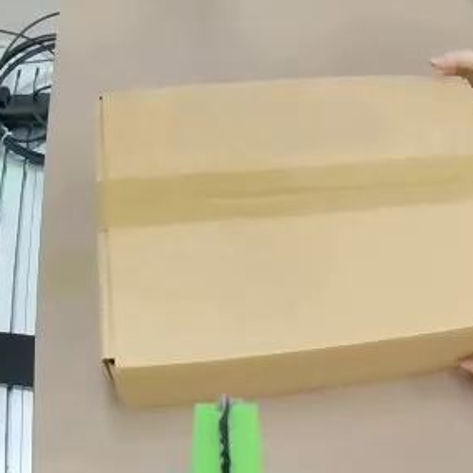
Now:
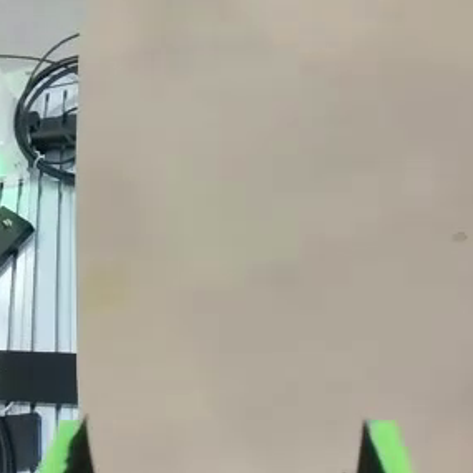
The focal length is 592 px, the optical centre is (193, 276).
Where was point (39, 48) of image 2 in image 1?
[16, 23]
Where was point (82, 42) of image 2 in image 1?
[59, 21]
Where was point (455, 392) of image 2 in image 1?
[403, 404]
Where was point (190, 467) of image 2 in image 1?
[141, 459]
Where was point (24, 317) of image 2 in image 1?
out of view
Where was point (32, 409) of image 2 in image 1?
out of view
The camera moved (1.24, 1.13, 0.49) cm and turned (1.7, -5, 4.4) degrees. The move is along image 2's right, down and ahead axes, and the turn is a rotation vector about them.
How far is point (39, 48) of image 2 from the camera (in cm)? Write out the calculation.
Match in image 1: (16, 23)
Lens distortion: too large to triangulate
Estimated depth: about 218.8 cm
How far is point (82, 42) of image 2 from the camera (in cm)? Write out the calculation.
Match in image 1: (59, 21)
Lens distortion: too large to triangulate
Estimated depth: about 72.3 cm
